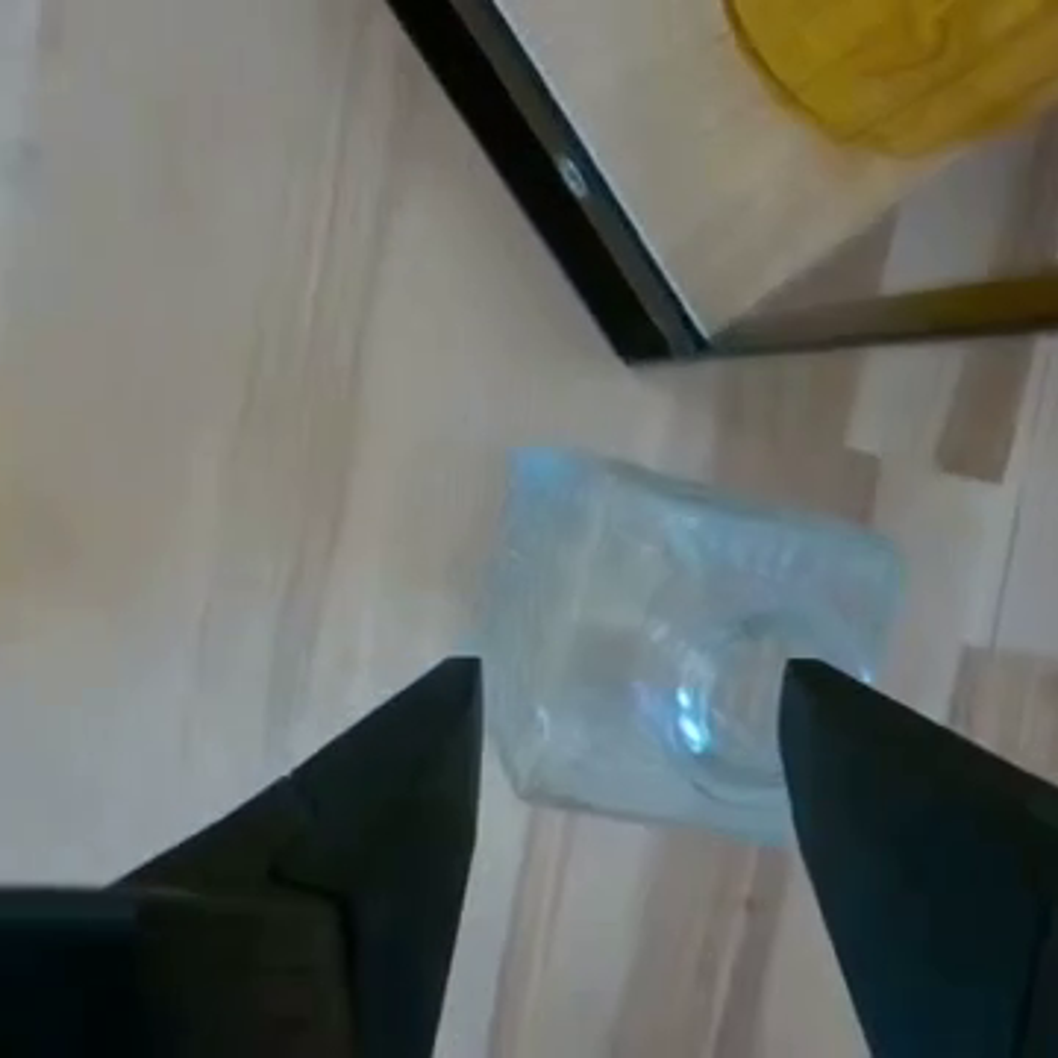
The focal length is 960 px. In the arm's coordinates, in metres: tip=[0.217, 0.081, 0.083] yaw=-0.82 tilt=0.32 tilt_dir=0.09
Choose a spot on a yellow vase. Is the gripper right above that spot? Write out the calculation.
Yellow vase: at (915, 74)
Going straight down, the gripper lands at: (537, 600)
Gap right in the image ≈ 0.050 m
Gap up in the image ≈ 0.085 m
Image right, in the arm's axes = (cos(yaw), sin(yaw)) = (cos(-0.82), sin(-0.82)) = (0.682, -0.731)
Image up, in the arm's axes = (-sin(yaw), cos(yaw)) = (0.731, 0.682)
Move = gap right · image right + gap up · image up = 0.050 · (0.682, -0.731) + 0.085 · (0.731, 0.682) = (0.096, 0.021) m
New position = tip + move = (0.217, 0.081) + (0.096, 0.021) = (0.313, 0.102) m
Distance to move = √(0.096² + 0.021²) = 0.098 m
Lined up (within 0.02 m)? 0.098 ≥ 0.02, so no
